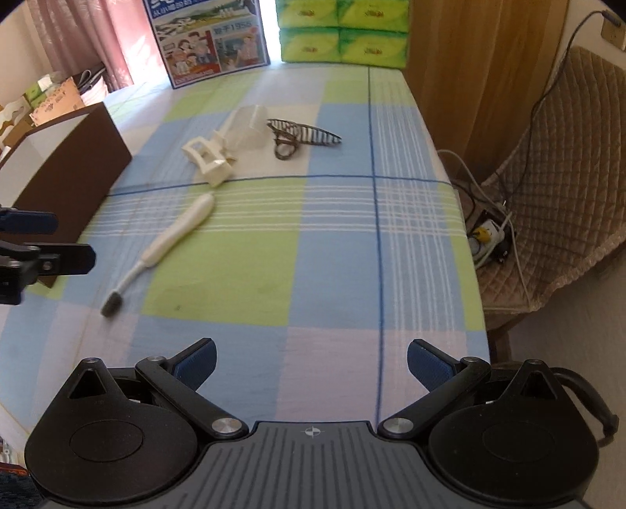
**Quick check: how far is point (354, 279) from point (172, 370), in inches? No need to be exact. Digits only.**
7

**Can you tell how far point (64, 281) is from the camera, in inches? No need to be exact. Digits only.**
11

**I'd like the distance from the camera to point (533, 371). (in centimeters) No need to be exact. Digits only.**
7

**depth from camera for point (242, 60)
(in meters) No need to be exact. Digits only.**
0.49

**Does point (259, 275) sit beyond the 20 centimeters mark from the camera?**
Yes.

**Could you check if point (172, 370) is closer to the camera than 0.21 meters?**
Yes.

